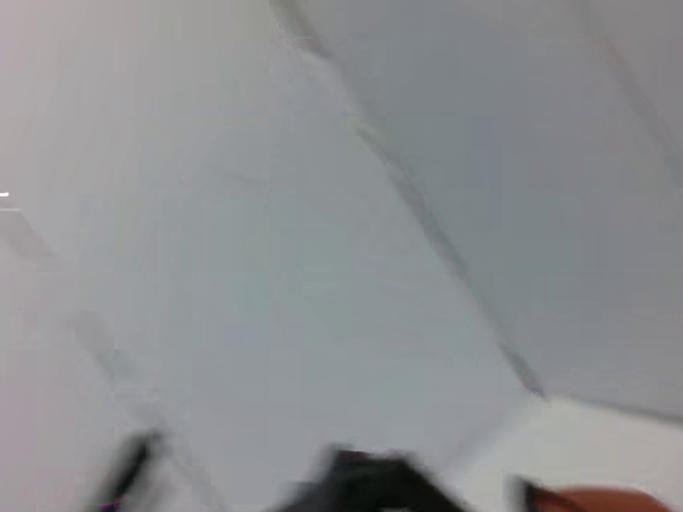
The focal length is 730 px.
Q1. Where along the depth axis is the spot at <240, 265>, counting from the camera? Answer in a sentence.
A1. The estimated depth of the spot at <240, 265> from the camera is 834mm.

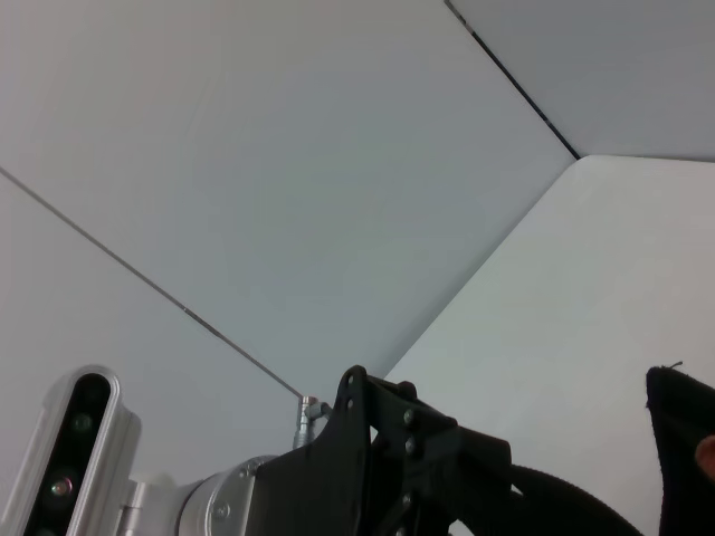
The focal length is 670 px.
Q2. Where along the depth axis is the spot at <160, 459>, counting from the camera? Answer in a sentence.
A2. The estimated depth of the spot at <160, 459> from the camera is 687mm.

